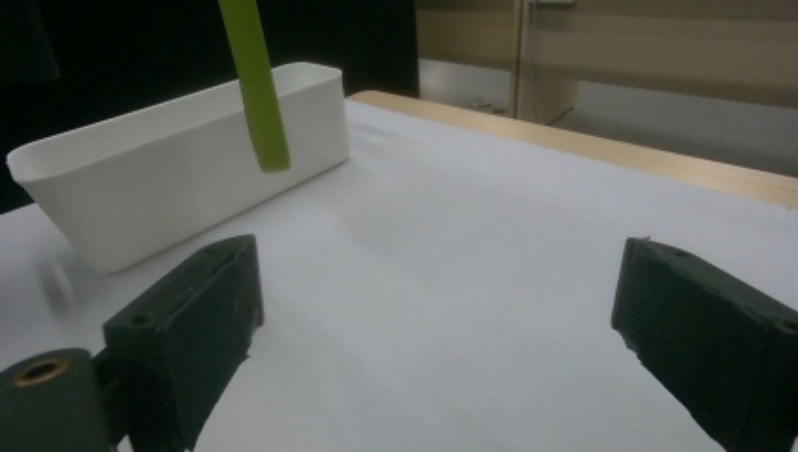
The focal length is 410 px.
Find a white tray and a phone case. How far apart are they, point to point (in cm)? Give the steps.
White tray: at (168, 179), depth ≈ 32.8 cm
Phone case: at (256, 89), depth ≈ 17.9 cm
Gap across the image ≈ 12.5 cm
Depth gap = 32.8 − 17.9 = 14.9 cm
Straight-line distance = √(gap across the image² + depth gap²) = √(12.5² + 14.9²) = 19.4 cm
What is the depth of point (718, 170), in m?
0.398
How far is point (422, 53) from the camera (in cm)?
203.1
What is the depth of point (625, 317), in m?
0.090
